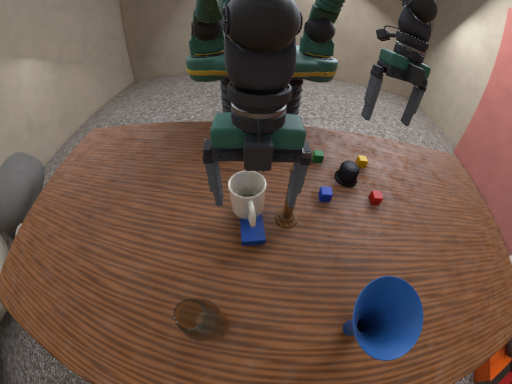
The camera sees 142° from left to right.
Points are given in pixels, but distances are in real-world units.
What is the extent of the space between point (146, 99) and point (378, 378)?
12.668 ft

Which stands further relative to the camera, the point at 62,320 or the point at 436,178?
the point at 436,178

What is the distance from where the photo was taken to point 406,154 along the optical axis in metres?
0.667

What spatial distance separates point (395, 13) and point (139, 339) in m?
5.000

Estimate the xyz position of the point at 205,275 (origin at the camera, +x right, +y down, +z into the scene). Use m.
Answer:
(-0.100, 0.166, 0.380)

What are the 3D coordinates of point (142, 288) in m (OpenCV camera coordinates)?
(-0.234, 0.199, 0.350)

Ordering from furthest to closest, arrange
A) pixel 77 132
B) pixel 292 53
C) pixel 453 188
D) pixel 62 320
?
pixel 77 132
pixel 453 188
pixel 62 320
pixel 292 53

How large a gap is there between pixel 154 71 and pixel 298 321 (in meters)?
4.935

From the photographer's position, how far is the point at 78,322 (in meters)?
0.269

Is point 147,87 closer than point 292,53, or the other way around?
point 292,53

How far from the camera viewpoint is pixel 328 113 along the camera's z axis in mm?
2503

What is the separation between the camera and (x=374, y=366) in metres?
0.245

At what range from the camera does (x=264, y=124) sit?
0.677ft

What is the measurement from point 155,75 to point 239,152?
15.749 ft

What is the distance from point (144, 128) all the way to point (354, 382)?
102.3 centimetres

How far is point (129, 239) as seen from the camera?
0.422 metres

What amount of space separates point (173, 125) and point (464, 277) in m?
1.122

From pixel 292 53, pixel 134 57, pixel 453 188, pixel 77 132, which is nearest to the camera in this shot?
pixel 292 53

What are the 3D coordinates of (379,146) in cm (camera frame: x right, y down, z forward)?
(47.6, -17.5, 68.6)

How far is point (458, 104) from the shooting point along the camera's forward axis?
2.075 m

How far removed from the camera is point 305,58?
0.584 meters

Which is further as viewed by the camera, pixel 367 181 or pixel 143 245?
pixel 367 181

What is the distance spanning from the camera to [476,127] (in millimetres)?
1622
